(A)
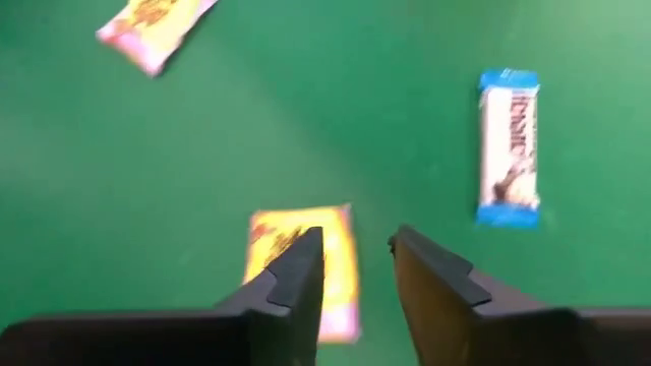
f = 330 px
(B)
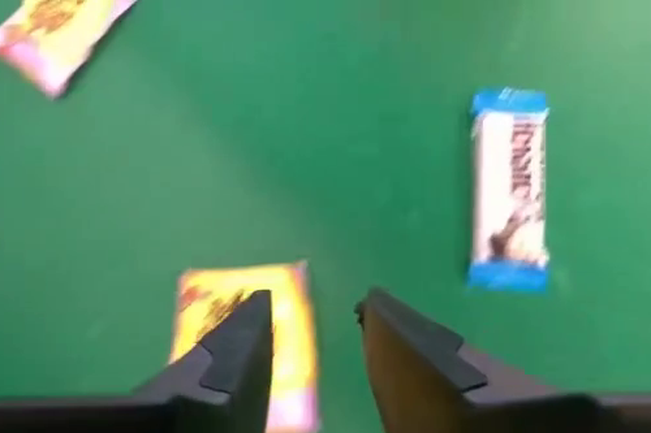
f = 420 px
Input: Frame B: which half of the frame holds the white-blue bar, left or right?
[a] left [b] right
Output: [b]
